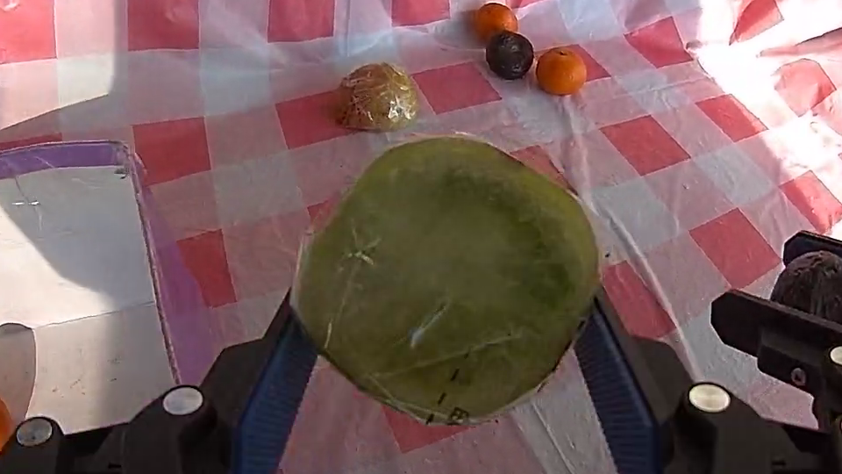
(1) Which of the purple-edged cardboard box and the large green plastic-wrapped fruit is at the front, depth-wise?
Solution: The large green plastic-wrapped fruit.
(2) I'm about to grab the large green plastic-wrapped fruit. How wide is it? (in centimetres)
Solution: About 5.5 centimeters.
